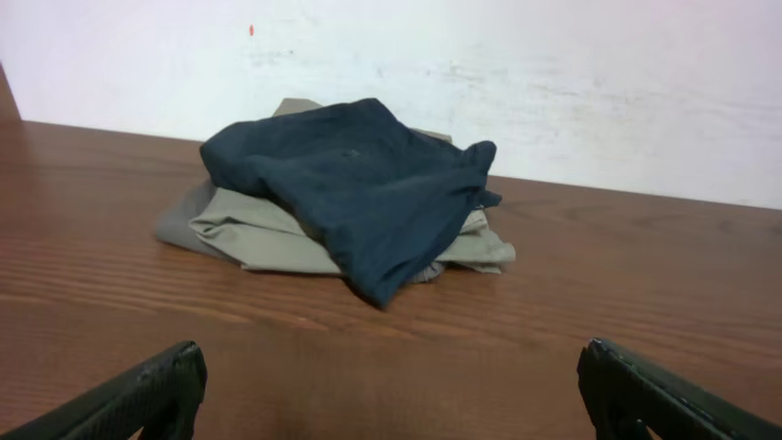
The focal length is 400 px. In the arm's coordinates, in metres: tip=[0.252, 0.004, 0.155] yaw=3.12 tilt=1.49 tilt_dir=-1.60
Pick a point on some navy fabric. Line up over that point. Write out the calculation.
Navy fabric: pixel (375, 182)
Spot straight below the gripper: below the picture
Gap right in the picture ~ -0.005 m
Gap up in the picture ~ 0.298 m
Picture right, in the arm's axes = (cos(yaw), sin(yaw)) = (cos(3.12), sin(3.12)) = (-1.000, 0.022)
Picture up, in the arm's axes = (-sin(yaw), cos(yaw)) = (-0.022, -1.000)
Move = gap right * picture right + gap up * picture up = -0.005 * (-1.000, 0.022) + 0.298 * (-0.022, -1.000) = (-0.002, -0.298) m
Target = tip + move = (0.252, 0.004) + (-0.002, -0.298) = (0.250, -0.294) m
Length of the move = sqrt((-0.002)**2 + (-0.298)**2) = 0.298 m
Lined up before moving (within 0.02 m)? 0.298 >= 0.02, so no
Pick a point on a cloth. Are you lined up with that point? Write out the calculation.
Cloth: pixel (246, 226)
Spot straight below the gripper: below the picture
Gap right in the picture ~ -0.117 m
Gap up in the picture ~ 0.243 m
Picture right, in the arm's axes = (cos(yaw), sin(yaw)) = (cos(3.12), sin(3.12)) = (-1.000, 0.022)
Picture up, in the arm's axes = (-sin(yaw), cos(yaw)) = (-0.022, -1.000)
Move = gap right * picture right + gap up * picture up = -0.117 * (-1.000, 0.022) + 0.243 * (-0.022, -1.000) = (0.112, -0.246) m
Target = tip + move = (0.252, 0.004) + (0.112, -0.246) = (0.364, -0.242) m
Length of the move = sqrt(0.112**2 + (-0.246)**2) = 0.270 m
Lined up (within 0.02 m)? 0.270 >= 0.02, so no
